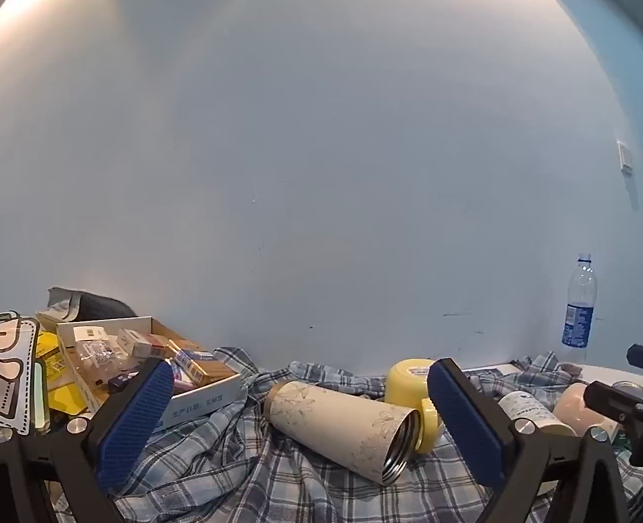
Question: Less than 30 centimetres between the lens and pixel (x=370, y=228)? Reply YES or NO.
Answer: NO

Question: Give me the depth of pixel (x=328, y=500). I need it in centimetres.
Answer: 20.8 centimetres

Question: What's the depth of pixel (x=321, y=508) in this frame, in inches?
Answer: 7.8 inches

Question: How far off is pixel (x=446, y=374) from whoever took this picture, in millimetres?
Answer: 98 millimetres

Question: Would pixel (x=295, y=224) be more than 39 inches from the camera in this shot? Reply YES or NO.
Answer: NO

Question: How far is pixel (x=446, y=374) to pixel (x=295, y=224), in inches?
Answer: 16.8 inches

